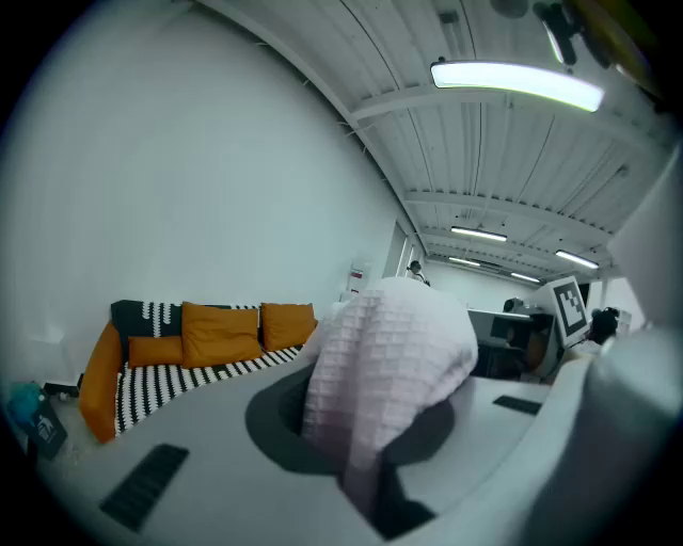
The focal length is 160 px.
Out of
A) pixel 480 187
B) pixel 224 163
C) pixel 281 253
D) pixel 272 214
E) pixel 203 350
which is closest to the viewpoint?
pixel 203 350

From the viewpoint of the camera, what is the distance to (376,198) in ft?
7.768

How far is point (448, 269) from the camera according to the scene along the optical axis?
457.7cm

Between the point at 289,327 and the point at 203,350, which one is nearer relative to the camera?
the point at 203,350

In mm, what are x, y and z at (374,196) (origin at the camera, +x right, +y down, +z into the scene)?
(488, -1185, 2294)

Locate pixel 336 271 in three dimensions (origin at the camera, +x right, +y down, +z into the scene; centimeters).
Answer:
(-6.7, -3.4, 200.2)

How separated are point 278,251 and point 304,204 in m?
0.507

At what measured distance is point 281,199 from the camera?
122.2cm

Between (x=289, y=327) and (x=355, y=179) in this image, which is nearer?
(x=289, y=327)

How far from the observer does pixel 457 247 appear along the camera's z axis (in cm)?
428.7

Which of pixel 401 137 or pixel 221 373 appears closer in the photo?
pixel 221 373

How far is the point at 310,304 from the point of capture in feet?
5.155

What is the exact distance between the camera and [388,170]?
2.121m

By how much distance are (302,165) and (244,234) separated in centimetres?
80.6

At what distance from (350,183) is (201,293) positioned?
189.2 cm

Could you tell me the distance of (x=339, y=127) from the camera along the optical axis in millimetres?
1456

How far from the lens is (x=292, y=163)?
1200 millimetres

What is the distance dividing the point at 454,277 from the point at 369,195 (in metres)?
4.038

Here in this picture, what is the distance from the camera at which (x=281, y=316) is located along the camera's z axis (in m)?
1.261

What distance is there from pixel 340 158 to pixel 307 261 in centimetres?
124.4

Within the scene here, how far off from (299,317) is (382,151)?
2341 mm

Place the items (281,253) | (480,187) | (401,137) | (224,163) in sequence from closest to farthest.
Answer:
(224,163)
(281,253)
(401,137)
(480,187)

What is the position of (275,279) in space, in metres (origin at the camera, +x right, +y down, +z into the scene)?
(-0.583, 0.052, 1.357)
